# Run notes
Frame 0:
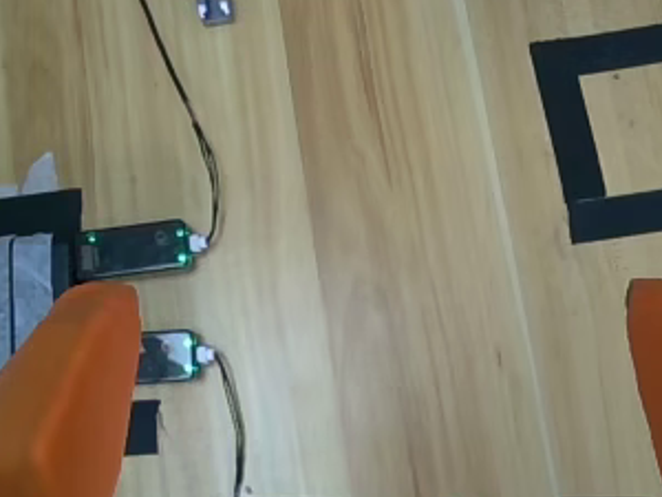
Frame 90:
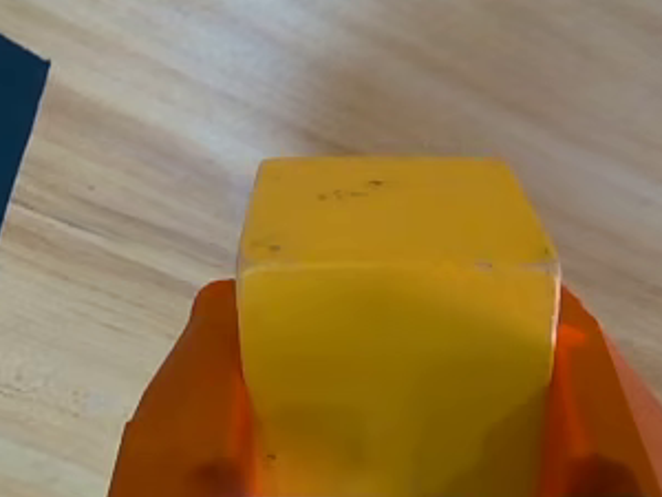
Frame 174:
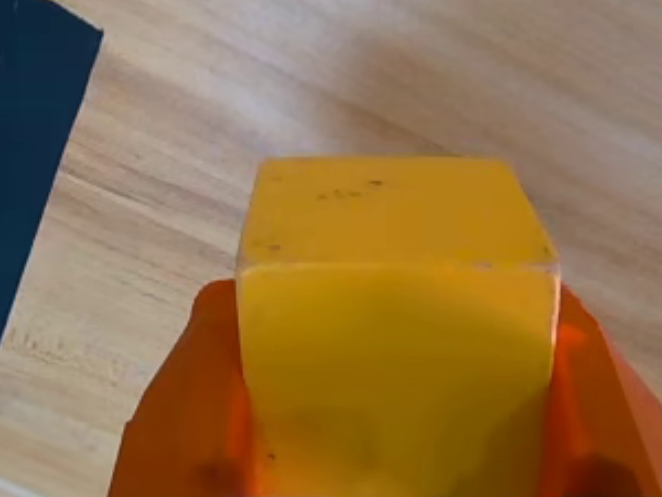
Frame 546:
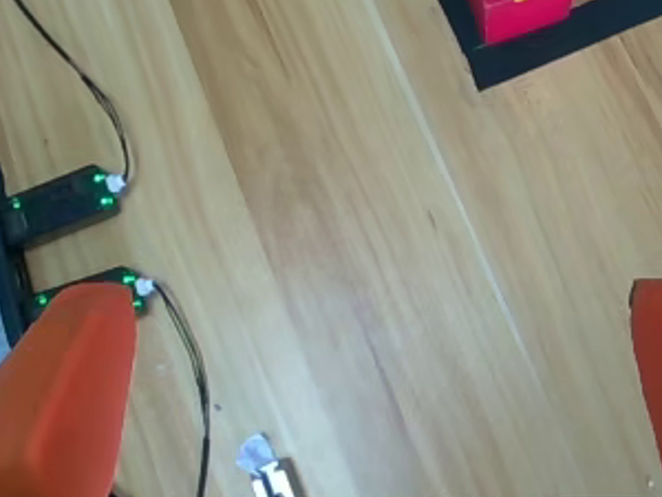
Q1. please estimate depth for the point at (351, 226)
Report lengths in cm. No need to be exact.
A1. 40 cm

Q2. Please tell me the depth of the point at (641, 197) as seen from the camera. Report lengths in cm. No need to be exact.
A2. 38 cm

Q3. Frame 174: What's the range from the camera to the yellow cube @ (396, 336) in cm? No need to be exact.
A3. 12 cm

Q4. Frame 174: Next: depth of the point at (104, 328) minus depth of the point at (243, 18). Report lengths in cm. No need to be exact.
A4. 3 cm

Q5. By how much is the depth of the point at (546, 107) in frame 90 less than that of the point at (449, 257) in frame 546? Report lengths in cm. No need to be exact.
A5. 21 cm

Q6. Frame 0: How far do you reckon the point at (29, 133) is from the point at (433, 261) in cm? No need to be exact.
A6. 21 cm

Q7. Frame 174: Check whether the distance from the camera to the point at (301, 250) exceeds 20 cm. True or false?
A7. false

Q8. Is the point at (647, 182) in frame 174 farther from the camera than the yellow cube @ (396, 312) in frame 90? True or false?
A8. true

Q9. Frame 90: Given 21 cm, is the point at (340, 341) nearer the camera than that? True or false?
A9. true

